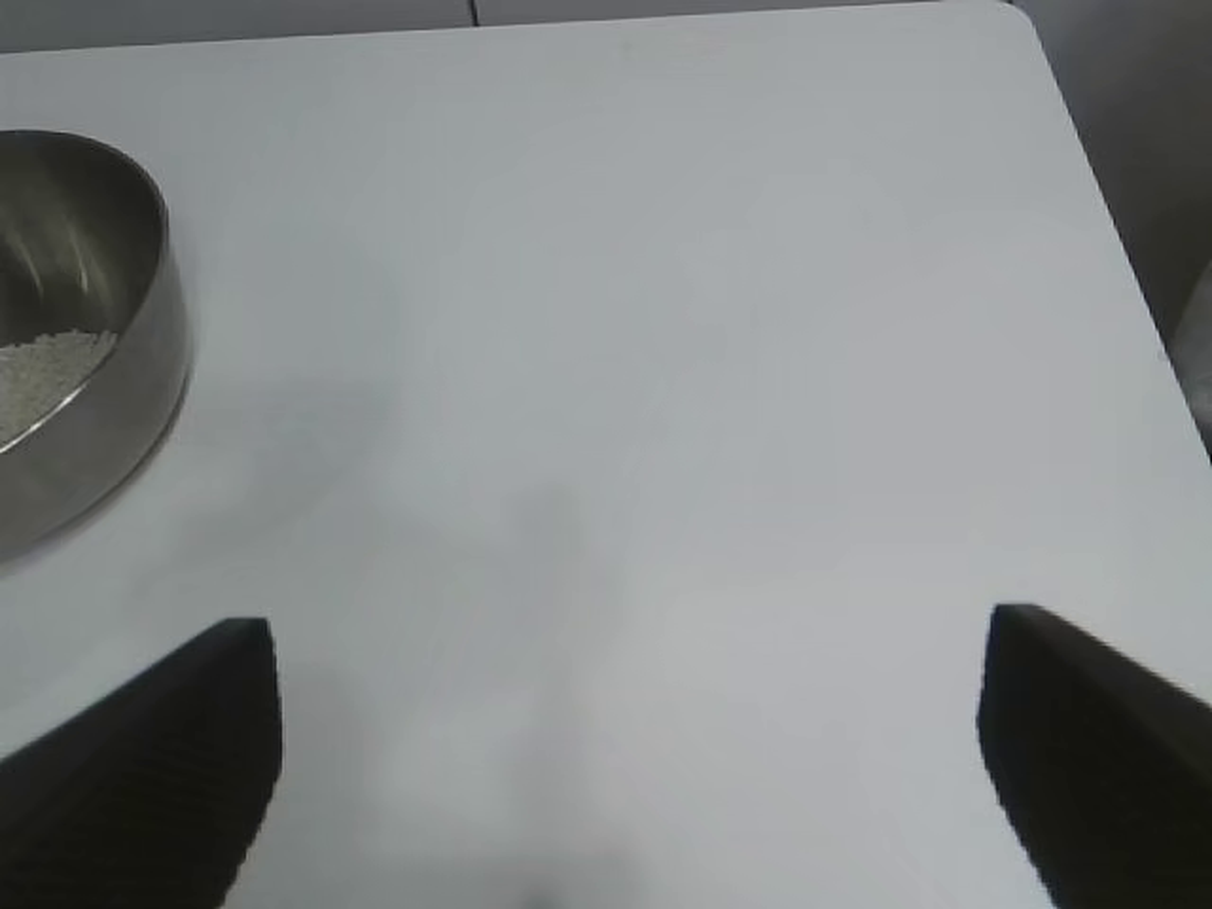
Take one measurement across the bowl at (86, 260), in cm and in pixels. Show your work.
Physical size ≈ 15.7 cm
Edges: (94, 141), (94, 504)
Size in the image = 504 − 141 = 363 px
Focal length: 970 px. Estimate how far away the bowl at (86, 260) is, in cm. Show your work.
Depth = focal length × physical size / size in the image = 970 × 15.7 / 363 = 42.0 cm
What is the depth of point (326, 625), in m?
0.362
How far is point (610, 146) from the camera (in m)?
0.538
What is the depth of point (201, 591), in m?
0.372
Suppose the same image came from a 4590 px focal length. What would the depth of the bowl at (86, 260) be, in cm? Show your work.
Depth = focal length × physical size / size in the image = 4590 × 15.7 / 363 = 198.5 cm
